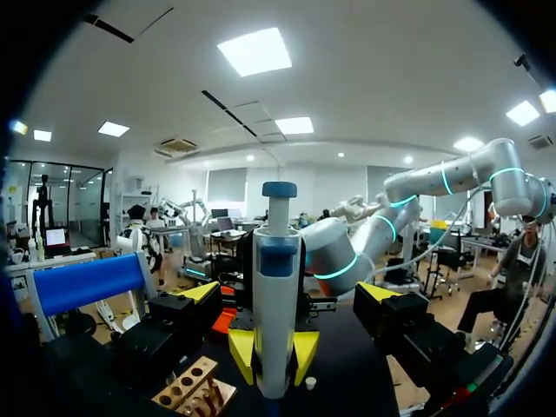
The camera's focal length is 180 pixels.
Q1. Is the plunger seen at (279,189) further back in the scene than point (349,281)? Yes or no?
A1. no

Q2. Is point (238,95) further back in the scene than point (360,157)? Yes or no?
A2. no

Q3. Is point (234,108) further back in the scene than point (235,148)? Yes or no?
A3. no

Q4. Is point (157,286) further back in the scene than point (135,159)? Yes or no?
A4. no

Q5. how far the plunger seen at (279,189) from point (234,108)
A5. about 9.4 feet

